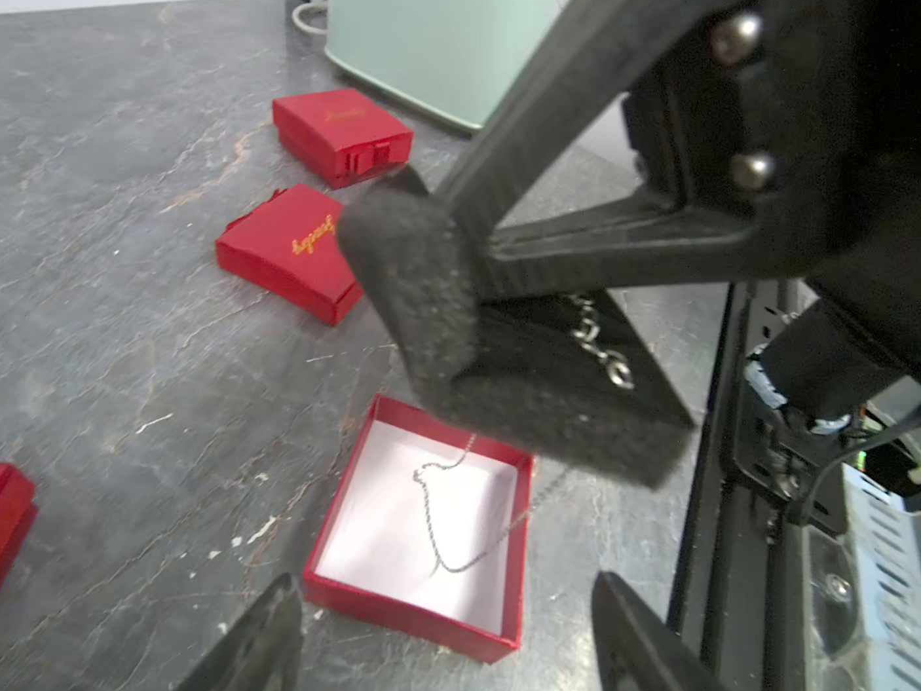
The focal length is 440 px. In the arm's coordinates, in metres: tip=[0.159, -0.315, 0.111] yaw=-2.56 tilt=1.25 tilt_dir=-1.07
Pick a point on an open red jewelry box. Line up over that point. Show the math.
Open red jewelry box: at (412, 616)
Spot straight below the gripper: (380, 680)
Offset right in the image ~ 0.008 m
Offset up in the image ~ 0.015 m
Image right, in the arm's axes = (cos(yaw), sin(yaw)) = (cos(-2.56), sin(-2.56)) = (-0.836, -0.549)
Image up, in the arm's axes = (-sin(yaw), cos(yaw)) = (0.549, -0.836)
Move = offset right * image right + offset up * image up = 0.008 * (-0.836, -0.549) + 0.015 * (0.549, -0.836) = (0.002, -0.017) m
New position = tip + move = (0.159, -0.315) + (0.002, -0.017) = (0.161, -0.332) m
Length of the move = sqrt(0.002**2 + (-0.017)**2) = 0.017 m
Lined up before moving (within 0.02 m)? 0.017 < 0.02, so yes
